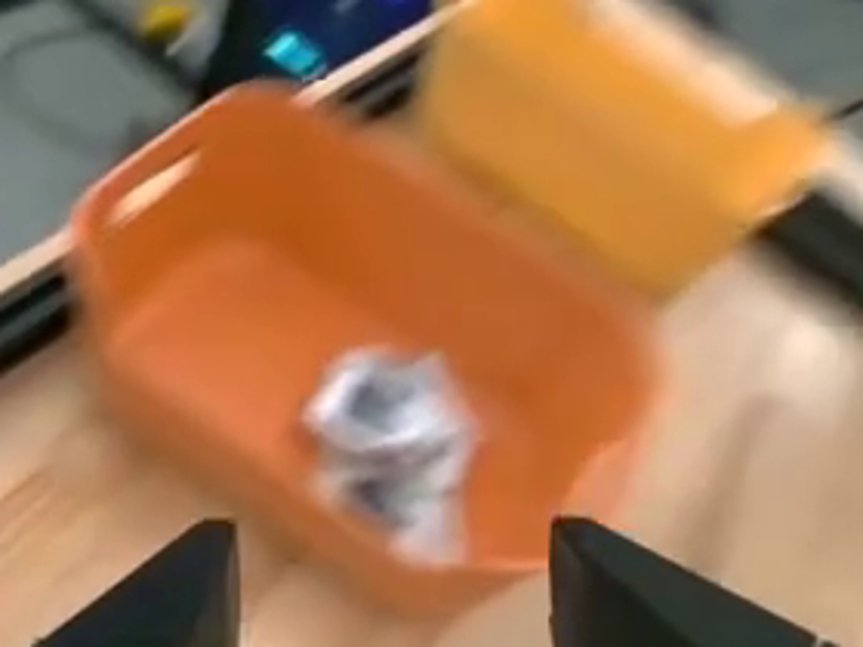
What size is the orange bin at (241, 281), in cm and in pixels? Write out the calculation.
Real size ≈ 20.7 cm
Opposite edges: (109, 174), (591, 513)
Size in the image = √((591 − 109)² + (513 − 174)²) = 589 px
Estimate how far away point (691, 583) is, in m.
0.086
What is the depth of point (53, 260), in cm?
39.0
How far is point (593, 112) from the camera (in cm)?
47.4
